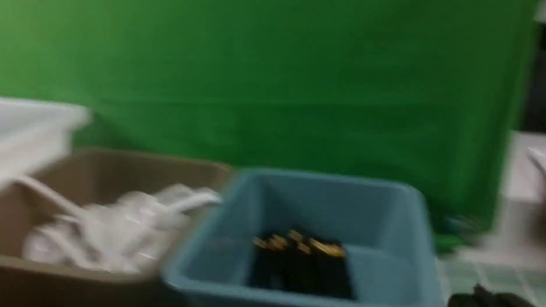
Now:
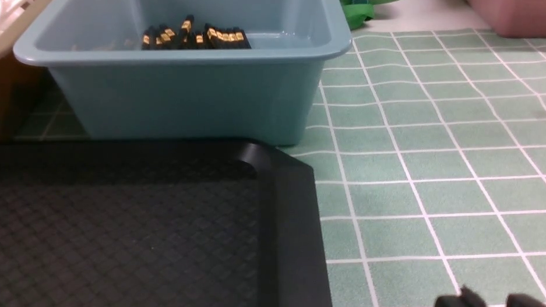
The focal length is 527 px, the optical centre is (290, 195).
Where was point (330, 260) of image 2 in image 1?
out of view
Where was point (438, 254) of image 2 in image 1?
out of view
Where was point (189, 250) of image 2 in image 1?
out of view
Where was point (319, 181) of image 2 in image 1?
out of view
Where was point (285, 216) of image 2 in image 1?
out of view
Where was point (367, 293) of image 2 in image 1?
out of view
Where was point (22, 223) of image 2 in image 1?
out of view
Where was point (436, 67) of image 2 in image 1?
out of view
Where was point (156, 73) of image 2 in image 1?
out of view
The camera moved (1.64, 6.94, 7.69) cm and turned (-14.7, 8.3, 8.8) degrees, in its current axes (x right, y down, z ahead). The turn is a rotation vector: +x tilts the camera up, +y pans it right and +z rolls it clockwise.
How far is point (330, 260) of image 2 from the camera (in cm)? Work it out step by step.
In image 1: out of view, so can't triangulate
Estimated depth ~ 32.1 cm
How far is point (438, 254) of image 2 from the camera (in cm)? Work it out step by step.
In image 1: out of view, so can't triangulate
Estimated depth ~ 32.5 cm
